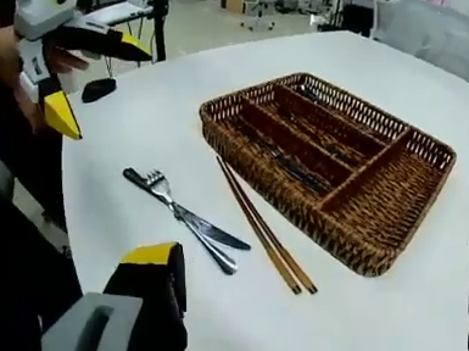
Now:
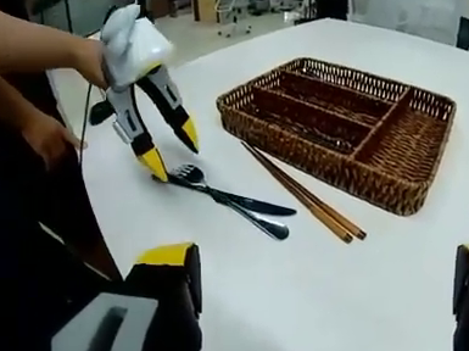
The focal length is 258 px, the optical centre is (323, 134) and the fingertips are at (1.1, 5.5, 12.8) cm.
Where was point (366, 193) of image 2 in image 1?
[328, 244]
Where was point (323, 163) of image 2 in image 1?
[290, 203]
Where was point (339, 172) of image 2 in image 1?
[304, 216]
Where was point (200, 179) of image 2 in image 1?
[165, 190]
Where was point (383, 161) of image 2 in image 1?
[359, 209]
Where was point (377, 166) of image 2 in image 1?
[349, 215]
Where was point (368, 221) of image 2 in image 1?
[323, 276]
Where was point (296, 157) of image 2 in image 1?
[265, 188]
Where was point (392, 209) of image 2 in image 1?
[354, 267]
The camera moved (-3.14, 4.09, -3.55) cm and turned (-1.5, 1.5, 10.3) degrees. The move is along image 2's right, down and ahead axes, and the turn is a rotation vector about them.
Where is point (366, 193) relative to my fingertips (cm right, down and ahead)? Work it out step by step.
Match in image 1: (328, 244)
Lens distortion: too large to triangulate
Estimated depth ≈ 30.2 cm
Right of the camera ≈ 5.1 cm
Down from the camera ≈ 7.1 cm
Offset = (right, down, depth) - fingertips = (5.1, 7.1, 30.2) - (1.1, 5.5, 12.8) = (4.0, 1.6, 17.4) cm
Between the fingers? no
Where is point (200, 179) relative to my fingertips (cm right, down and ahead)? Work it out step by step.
Match in image 1: (165, 190)
Lens distortion: too large to triangulate
Estimated depth ≈ 32.0 cm
Right of the camera ≈ -16.9 cm
Down from the camera ≈ 6.2 cm
Offset = (right, down, depth) - fingertips = (-16.9, 6.2, 32.0) - (1.1, 5.5, 12.8) = (-18.0, 0.7, 19.2) cm
Between the fingers? no
